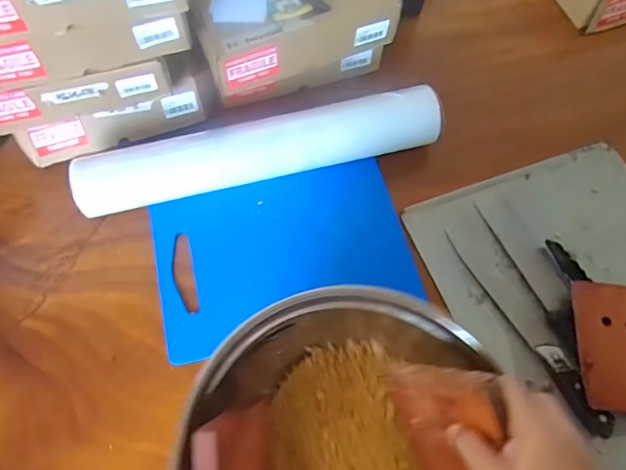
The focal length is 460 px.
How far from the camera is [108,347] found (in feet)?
1.873

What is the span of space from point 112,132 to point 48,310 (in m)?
0.271

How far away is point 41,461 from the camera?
0.511m

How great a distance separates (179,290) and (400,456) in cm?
33.3

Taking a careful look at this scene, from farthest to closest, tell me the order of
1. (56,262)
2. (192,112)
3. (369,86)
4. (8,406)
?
1. (369,86)
2. (192,112)
3. (56,262)
4. (8,406)

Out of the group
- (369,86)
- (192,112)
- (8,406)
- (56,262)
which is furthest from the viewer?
(369,86)

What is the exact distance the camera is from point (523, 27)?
0.842 meters

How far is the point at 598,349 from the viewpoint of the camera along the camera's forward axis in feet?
1.848

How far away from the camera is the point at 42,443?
1.703 feet

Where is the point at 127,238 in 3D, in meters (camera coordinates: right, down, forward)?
(-0.264, 0.005, 0.631)

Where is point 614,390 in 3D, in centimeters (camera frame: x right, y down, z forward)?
(33.9, 17.6, 55.2)

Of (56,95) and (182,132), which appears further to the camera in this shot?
(182,132)

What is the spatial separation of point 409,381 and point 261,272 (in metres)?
0.269

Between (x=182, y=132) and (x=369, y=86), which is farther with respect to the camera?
(x=369, y=86)

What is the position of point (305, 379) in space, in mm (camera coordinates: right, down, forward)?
(-9, 163, 520)

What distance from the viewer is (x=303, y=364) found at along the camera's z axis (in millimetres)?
524

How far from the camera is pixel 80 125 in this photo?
639 millimetres

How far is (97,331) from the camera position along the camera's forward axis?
0.579m

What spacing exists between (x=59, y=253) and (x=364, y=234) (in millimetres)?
430

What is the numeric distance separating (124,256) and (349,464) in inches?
15.39

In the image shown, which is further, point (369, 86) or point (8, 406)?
point (369, 86)

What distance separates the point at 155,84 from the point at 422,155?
0.418 m

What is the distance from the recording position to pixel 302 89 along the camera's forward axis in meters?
0.738
